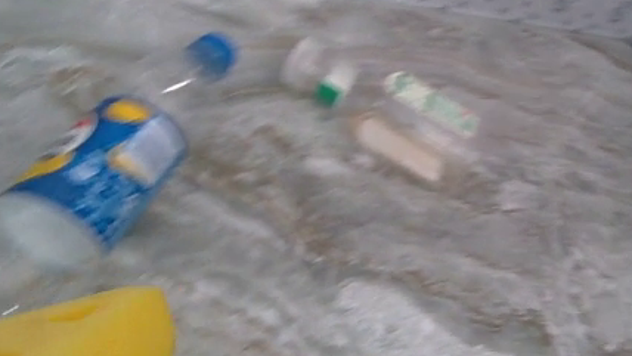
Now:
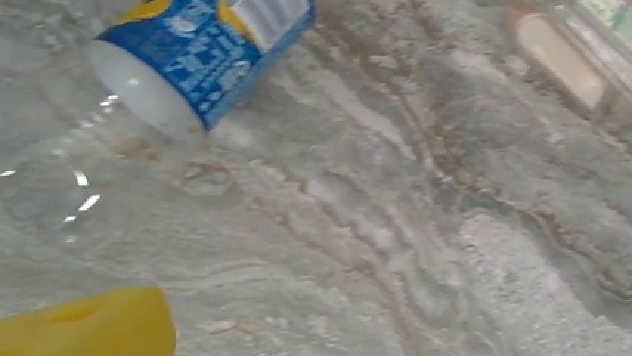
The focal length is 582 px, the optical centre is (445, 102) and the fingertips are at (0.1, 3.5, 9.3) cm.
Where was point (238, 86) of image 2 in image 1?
[132, 214]
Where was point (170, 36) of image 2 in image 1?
[76, 181]
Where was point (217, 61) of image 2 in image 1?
[116, 196]
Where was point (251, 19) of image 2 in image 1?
[142, 160]
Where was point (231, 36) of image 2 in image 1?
[125, 175]
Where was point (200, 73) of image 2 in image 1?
[103, 207]
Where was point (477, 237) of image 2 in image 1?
[354, 301]
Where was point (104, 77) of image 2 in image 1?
[11, 227]
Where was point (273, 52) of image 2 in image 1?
[158, 184]
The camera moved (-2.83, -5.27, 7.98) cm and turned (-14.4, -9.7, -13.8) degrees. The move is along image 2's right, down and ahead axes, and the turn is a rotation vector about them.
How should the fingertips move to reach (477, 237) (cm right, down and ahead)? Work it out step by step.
In image 1: (354, 301)
Lens distortion: small
Corrected for the turn = (354, 301) rotated by (14.4, 9.7, 13.8) degrees = (430, 133)
Shift in y = 133 − 237 = -104 px
Pixels from centre = 133 − 102 = 31 px
Depth = (focal length × move down − pixels from centre × move ahead) ÷ shift = (582 × (-5.27) − 31 × 7.98) ÷ (-104) = (-3067.14 − 247.38) ÷ (-104) = -3314.52 ÷ (-104) = 31.9 cm
Right of the camera = (x − centre x) × depth ÷ focal length = (477 − 445) × 31.9 ÷ 582 = 1.8 cm
Down from the camera = (y − centre y) × depth ÷ focal length = (237 − 102) × 31.9 ÷ 582 = 7.4 cm
From the fingertips = (right, down, depth) − fingertips = (1.8, 7.4, 31.9) − (0.1, 3.5, 9.3) = (1.7, 3.9, 22.6) cm
Between the fingers? no
